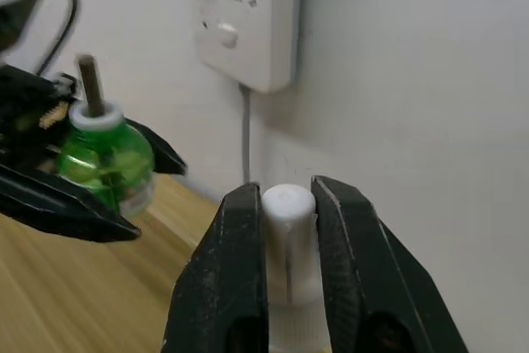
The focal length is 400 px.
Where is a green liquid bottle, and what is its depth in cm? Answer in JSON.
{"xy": [105, 157], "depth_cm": 17.1}
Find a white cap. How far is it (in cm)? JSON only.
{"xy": [295, 287], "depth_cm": 9.8}
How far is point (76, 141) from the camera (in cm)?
17.0
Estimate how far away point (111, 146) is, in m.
0.17
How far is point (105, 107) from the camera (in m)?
0.18
